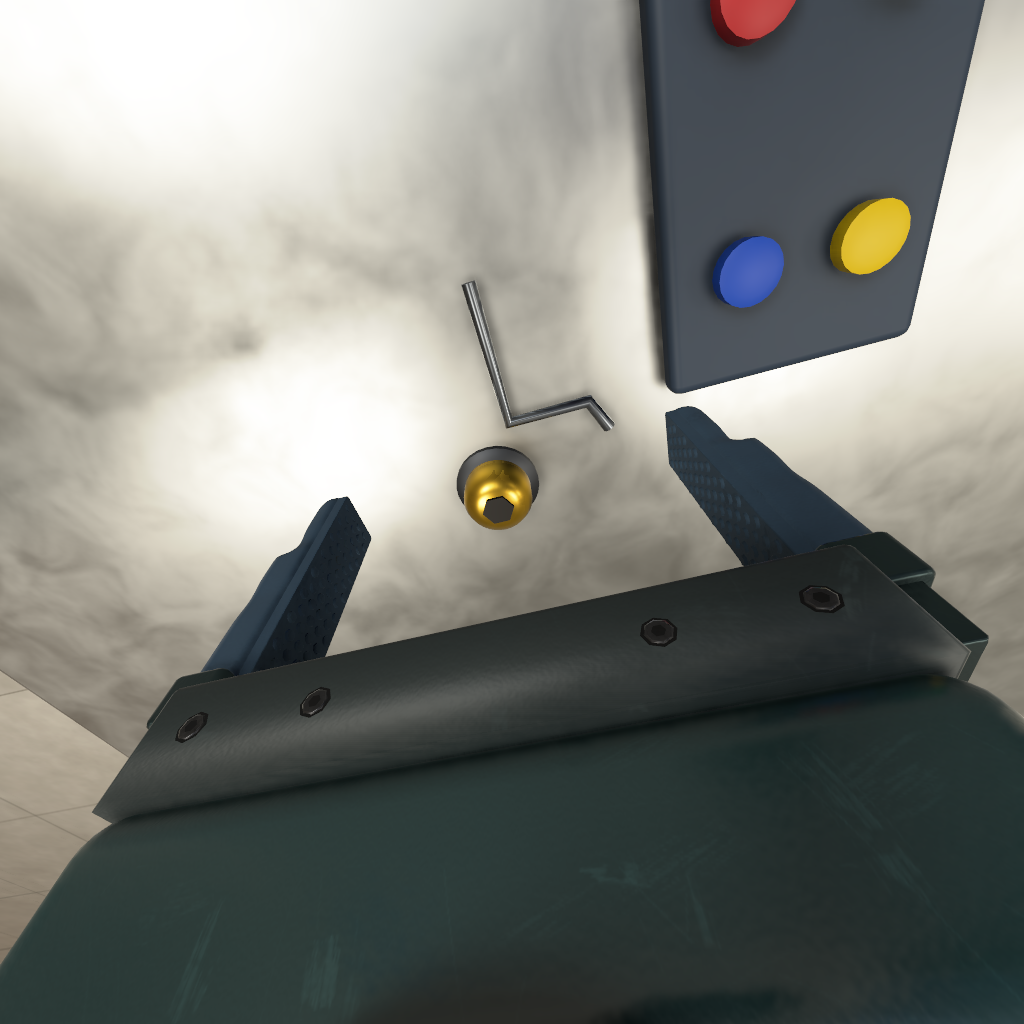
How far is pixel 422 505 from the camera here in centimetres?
30.4

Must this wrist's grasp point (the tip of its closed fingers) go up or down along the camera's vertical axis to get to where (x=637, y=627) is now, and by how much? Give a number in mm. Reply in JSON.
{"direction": "down", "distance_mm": 27}

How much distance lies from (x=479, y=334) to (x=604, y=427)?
0.093m

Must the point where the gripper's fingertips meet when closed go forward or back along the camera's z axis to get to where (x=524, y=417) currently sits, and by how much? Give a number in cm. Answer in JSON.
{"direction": "forward", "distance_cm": 11.2}

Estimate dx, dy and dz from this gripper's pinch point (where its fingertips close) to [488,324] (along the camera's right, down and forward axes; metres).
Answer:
(-0.011, -0.093, 0.089)

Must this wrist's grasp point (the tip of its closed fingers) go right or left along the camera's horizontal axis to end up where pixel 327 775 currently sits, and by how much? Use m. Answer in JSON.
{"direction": "left", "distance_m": 0.022}

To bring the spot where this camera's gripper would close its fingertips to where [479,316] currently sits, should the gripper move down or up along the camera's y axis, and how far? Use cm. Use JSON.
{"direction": "up", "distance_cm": 9.3}

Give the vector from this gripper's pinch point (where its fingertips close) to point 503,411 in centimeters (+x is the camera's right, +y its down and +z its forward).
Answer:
(-0.3, -4.9, 10.8)

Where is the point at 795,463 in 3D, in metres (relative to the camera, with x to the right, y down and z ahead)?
(0.194, -0.033, 0.297)

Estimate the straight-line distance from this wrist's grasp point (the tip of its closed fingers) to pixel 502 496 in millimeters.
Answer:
111

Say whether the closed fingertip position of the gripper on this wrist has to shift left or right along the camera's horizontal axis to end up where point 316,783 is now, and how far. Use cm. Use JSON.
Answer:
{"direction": "left", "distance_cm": 2.3}

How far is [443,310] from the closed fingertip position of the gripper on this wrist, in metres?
0.134

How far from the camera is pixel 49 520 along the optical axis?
0.982 ft

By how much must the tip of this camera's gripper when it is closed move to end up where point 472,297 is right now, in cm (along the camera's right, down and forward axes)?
(-1.9, -10.1, 7.4)

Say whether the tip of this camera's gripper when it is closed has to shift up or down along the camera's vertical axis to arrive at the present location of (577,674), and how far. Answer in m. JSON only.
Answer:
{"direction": "down", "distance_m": 0.032}

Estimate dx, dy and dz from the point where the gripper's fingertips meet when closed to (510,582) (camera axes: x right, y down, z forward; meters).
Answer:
(0.001, 0.068, 0.195)

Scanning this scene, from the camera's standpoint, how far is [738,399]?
0.270m

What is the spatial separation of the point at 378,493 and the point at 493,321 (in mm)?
136

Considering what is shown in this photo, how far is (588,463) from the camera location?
291 mm
